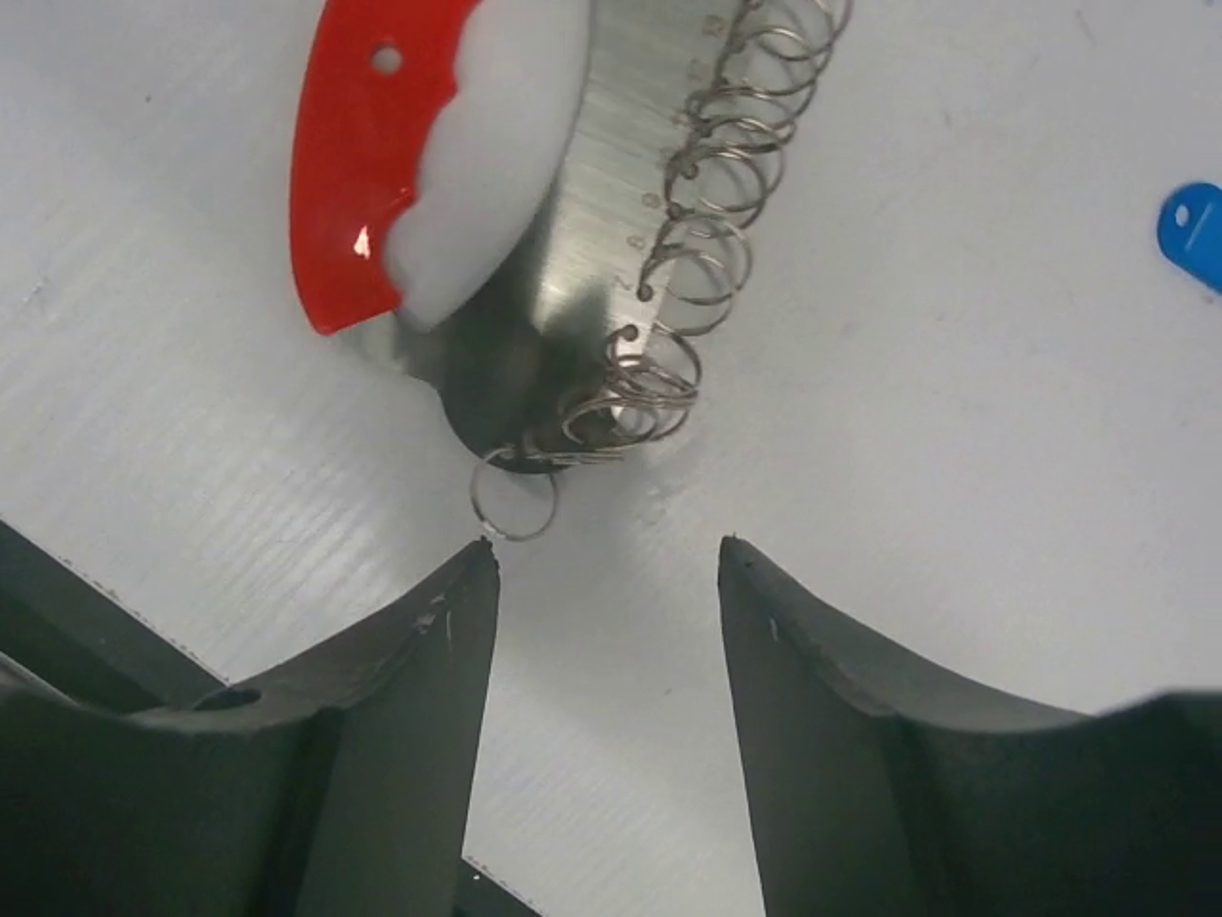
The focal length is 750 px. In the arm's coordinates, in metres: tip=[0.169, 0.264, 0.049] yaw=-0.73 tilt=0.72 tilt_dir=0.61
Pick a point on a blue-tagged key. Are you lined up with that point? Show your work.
Blue-tagged key: pixel (1190, 220)
Going straight down, the gripper lands at: (577, 510)
Offset right in the image ≈ 0.170 m
Offset up in the image ≈ 0.074 m
Image right, in the arm's axes = (cos(yaw), sin(yaw)) = (cos(-0.73), sin(-0.73)) = (0.745, -0.667)
Image up, in the arm's axes = (-sin(yaw), cos(yaw)) = (0.667, 0.745)
Move = offset right × image right + offset up × image up = 0.170 × (0.745, -0.667) + 0.074 × (0.667, 0.745) = (0.176, -0.058) m
Goal = tip + move = (0.169, 0.264) + (0.176, -0.058) = (0.345, 0.206) m
Length of the move = √(0.176² + (-0.058)²) = 0.185 m
Lined up (within 0.02 m)? 0.185 ≥ 0.02, so no
